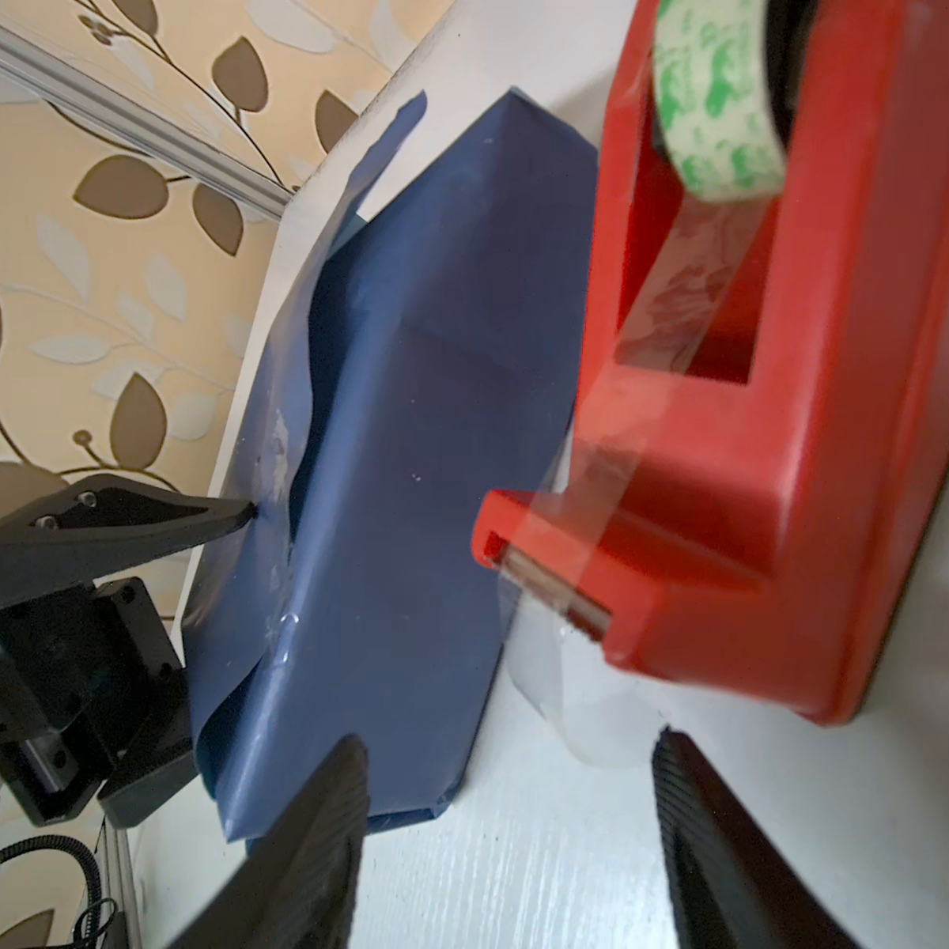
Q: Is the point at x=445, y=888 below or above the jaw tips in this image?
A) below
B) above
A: A
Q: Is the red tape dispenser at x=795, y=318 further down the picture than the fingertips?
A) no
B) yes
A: A
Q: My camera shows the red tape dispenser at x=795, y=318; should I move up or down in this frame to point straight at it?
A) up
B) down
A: A
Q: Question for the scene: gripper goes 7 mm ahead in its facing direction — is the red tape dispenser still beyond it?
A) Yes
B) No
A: A
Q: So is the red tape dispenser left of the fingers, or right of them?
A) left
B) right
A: B
